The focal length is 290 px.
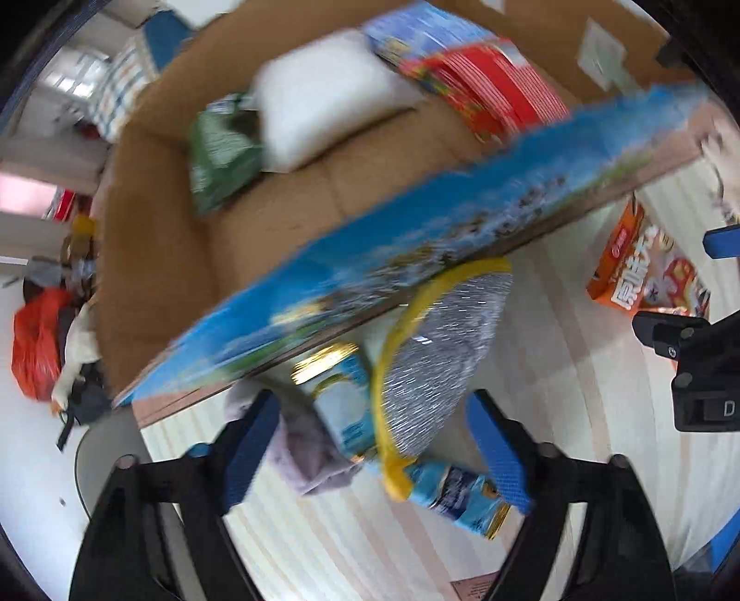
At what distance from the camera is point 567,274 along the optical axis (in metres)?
0.18

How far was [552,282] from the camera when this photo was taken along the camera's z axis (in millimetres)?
183

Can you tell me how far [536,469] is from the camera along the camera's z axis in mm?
61

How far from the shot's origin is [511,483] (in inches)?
2.53

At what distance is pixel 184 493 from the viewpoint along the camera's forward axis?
50 millimetres

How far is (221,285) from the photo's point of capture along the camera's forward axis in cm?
23.3
